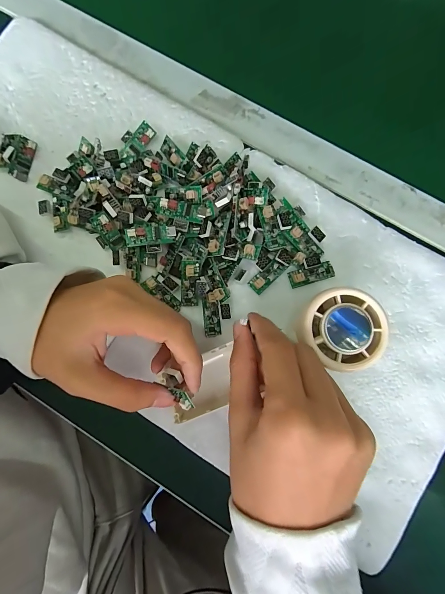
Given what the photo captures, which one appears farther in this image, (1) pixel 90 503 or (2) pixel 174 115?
(1) pixel 90 503

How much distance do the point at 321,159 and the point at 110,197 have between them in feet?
0.642

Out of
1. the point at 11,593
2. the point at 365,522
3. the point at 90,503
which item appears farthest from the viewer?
the point at 90,503

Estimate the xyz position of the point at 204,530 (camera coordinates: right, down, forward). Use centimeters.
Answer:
(-2.4, 30.4, 37.7)

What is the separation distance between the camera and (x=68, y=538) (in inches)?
10.06

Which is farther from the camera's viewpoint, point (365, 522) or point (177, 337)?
point (365, 522)

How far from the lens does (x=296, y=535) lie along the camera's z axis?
0.470ft

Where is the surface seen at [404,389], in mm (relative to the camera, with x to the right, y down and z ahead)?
(147, 75, 235)

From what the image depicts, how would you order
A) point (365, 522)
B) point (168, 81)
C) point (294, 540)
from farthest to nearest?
point (168, 81), point (365, 522), point (294, 540)

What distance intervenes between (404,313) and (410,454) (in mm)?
111

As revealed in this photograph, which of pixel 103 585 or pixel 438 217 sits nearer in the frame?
pixel 438 217

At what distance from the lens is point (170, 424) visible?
0.785ft

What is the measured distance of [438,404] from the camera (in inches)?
9.13

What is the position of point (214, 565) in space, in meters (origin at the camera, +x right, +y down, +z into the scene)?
(-0.008, 0.279, 0.301)

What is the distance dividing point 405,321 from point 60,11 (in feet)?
1.504

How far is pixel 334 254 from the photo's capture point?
0.254 metres

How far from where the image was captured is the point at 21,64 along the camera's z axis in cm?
28.2

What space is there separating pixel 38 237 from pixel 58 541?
261mm

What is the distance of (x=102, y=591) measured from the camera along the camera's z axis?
30.2cm

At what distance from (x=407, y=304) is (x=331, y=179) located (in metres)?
0.131

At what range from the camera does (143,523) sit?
0.369m

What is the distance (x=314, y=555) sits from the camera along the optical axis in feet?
0.469
